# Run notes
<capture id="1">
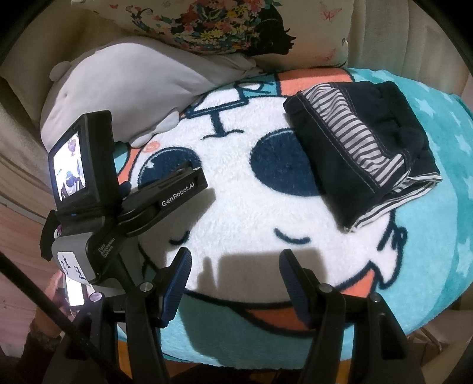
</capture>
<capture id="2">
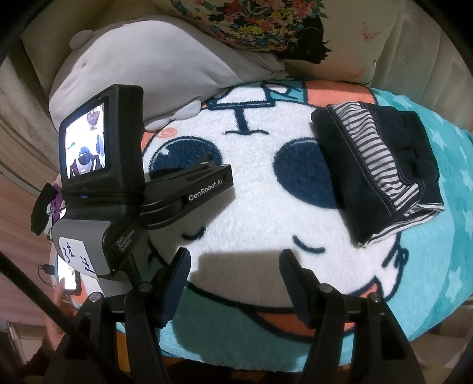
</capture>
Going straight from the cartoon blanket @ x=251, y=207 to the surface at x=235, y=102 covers 168 mm.
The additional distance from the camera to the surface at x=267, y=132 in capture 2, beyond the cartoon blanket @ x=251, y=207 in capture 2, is 33 mm.
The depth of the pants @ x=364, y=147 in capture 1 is 117 mm.
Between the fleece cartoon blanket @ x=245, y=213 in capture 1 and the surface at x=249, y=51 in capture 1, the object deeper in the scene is the surface at x=249, y=51 in capture 1.
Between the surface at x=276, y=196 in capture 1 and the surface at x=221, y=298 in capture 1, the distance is 108 mm.
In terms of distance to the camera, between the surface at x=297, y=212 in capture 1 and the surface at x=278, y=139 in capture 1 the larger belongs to the surface at x=278, y=139 in capture 1.
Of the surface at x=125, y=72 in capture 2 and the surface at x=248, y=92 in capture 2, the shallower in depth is the surface at x=125, y=72 in capture 2.
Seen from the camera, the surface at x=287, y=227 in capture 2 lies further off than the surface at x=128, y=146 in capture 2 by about 69 mm.
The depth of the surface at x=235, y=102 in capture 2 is 242 mm.
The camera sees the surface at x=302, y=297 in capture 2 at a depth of 75 mm.
